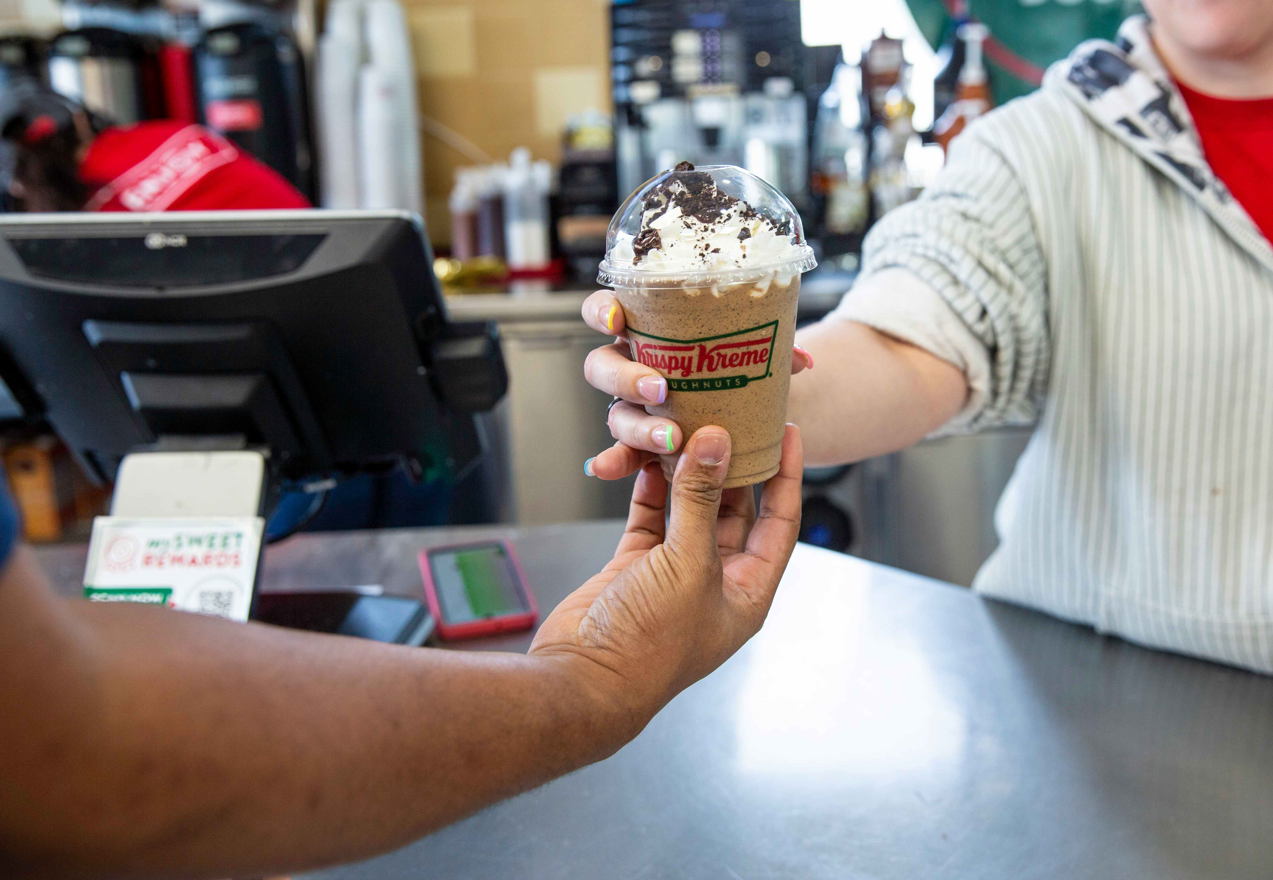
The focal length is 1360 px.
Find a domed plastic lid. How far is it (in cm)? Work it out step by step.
Location: (704, 231)
Endpoints: (607, 236), (801, 226)
Apparent span = sqrt((801 - 607)**2 + (236 - 226)**2) = 194 px
Real span ~ 9.1 cm
Depth = focal length * real span / apparent span = 1360 * 9.1 / 194 = 63.8 cm
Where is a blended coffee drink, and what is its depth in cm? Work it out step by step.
Location: (713, 302)
Endpoints: (685, 162), (746, 483)
Apparent span = sqrt((746 - 685)**2 + (483 - 162)**2) = 327 px
Real span ~ 15.2 cm
Depth = focal length * real span / apparent span = 1360 * 15.2 / 327 = 63.2 cm
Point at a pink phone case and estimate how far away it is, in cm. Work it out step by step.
Location: (485, 623)
Endpoints: (420, 575), (539, 615)
Apparent span = sqrt((539 - 420)**2 + (615 - 575)**2) = 126 px
Real span ~ 8.5 cm
Depth = focal length * real span / apparent span = 1360 * 8.5 / 126 = 91.7 cm
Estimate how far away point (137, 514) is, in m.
0.85
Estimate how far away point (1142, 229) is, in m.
0.91
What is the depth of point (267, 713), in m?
0.47
